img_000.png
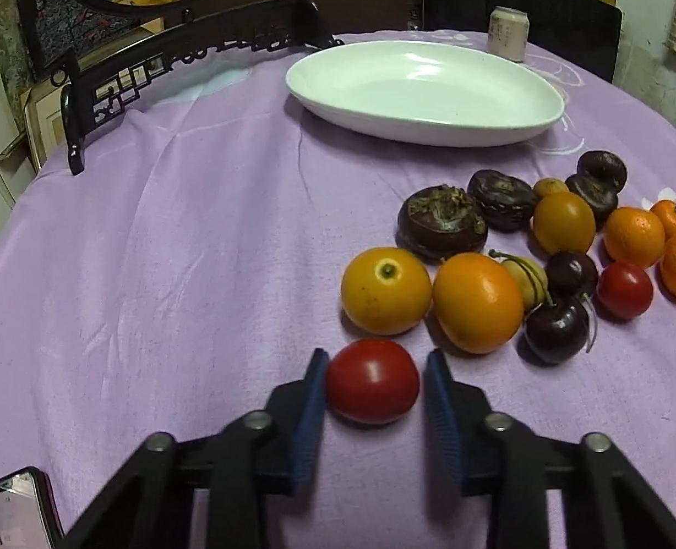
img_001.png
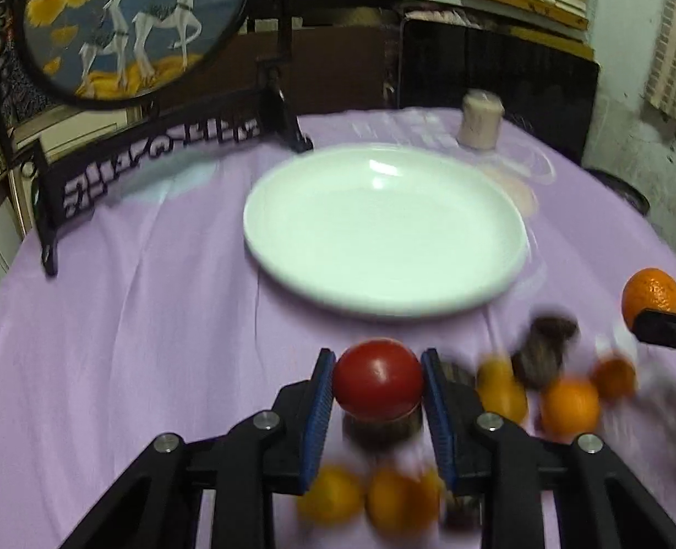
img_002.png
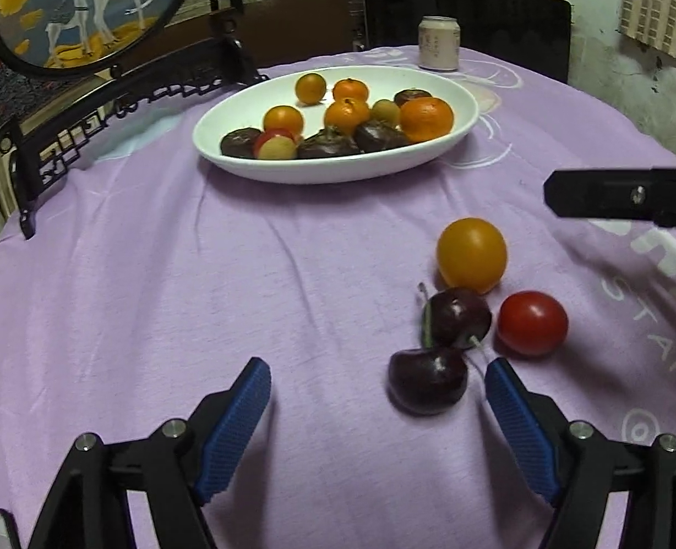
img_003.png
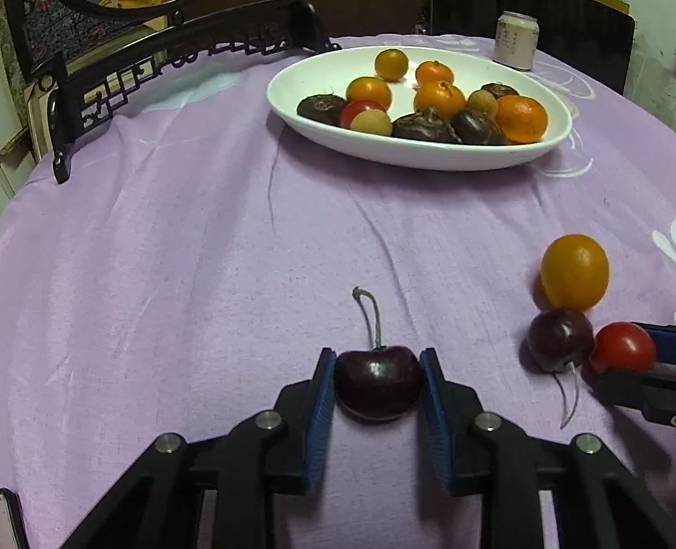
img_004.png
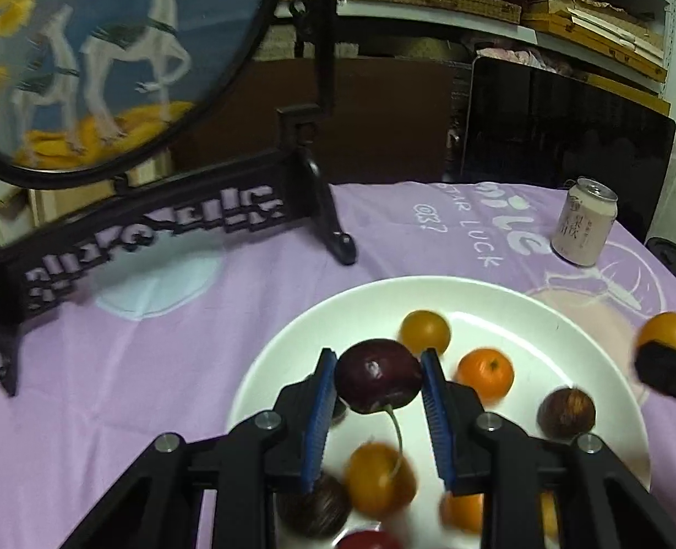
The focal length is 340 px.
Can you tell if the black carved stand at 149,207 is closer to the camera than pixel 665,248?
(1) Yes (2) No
1
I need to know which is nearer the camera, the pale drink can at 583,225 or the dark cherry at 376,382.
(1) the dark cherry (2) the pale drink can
1
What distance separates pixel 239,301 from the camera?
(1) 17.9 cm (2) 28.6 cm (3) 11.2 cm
2
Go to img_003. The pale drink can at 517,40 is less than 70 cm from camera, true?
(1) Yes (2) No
1
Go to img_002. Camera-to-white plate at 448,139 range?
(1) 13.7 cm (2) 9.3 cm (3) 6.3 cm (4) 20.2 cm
4
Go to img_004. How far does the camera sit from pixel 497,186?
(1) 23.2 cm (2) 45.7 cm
2
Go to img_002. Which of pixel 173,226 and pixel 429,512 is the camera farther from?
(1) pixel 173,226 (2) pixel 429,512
1
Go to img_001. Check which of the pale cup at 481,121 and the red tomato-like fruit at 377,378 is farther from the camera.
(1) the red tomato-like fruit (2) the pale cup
2
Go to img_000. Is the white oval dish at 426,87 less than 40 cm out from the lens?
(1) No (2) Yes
2
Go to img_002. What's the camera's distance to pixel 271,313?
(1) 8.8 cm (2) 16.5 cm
2
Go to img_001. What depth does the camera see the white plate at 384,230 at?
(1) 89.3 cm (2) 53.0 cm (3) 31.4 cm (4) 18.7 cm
3
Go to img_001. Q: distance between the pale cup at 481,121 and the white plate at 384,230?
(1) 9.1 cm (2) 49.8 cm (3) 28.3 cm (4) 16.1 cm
3
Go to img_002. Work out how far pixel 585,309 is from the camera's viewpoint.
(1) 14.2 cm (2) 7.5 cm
1
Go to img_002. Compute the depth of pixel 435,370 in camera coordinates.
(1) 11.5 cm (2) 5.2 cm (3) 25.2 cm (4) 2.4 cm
1
